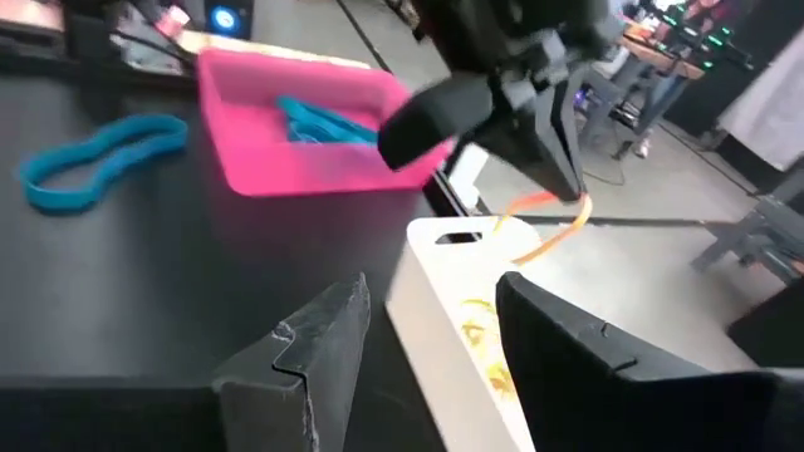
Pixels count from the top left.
The separation between the fingertips and the pink basket at (274, 167) measures 0.307 metres.
Measured in the wrist cam image, the white basket at (490, 419)'s vertical distance from the end effector's aim line is 0.137 metres down.
Ignoring sideways offset, the white basket at (490, 419) is ahead of the fingertips along the gripper's axis by 0.088 metres.
For the fingers to line up with the white basket at (490, 419), the hand should shift 0.043 metres right.
